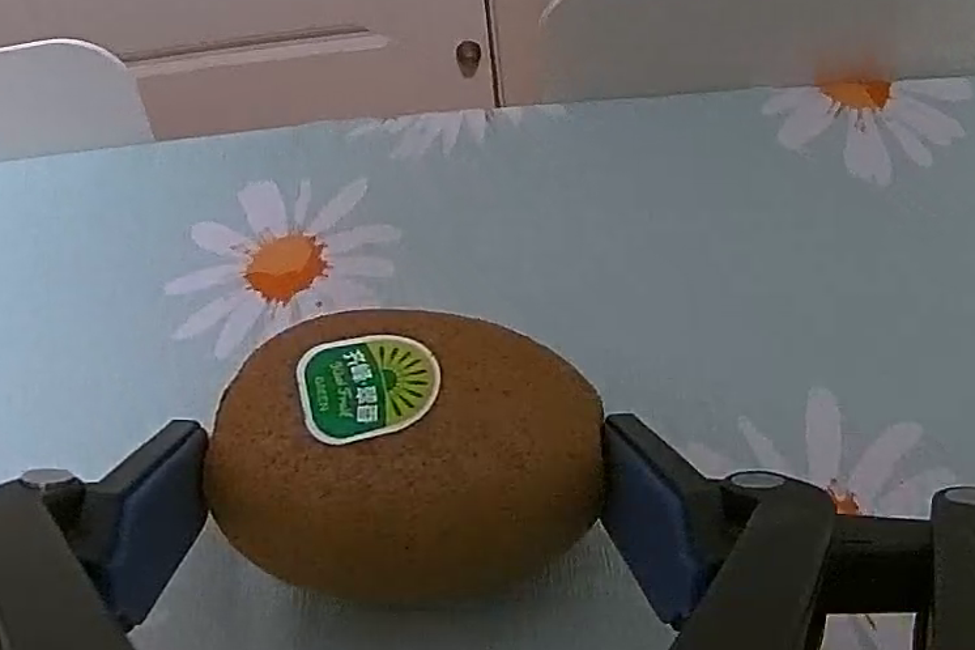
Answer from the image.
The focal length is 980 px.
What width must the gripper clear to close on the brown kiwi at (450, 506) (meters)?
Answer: 0.056 meters
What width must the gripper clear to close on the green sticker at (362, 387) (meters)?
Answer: 0.020 meters
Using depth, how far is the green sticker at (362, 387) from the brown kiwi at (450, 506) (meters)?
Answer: 0.021 meters
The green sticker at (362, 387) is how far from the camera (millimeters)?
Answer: 134 millimeters
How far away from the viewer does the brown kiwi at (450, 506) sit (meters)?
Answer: 0.126 meters
